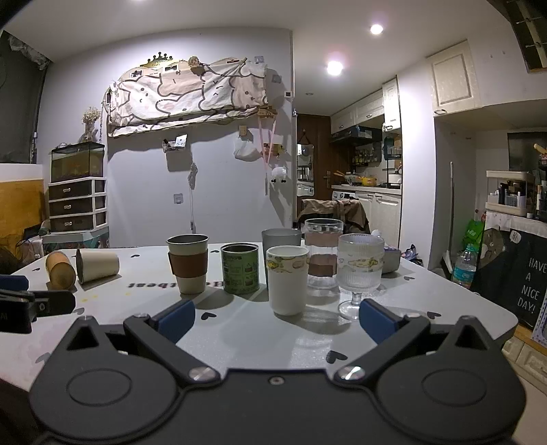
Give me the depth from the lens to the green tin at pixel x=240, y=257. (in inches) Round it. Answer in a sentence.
Seen from the camera, the green tin at pixel x=240, y=257 lies at a depth of 18in.

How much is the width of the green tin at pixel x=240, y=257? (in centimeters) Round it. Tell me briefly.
The green tin at pixel x=240, y=257 has a width of 7cm.

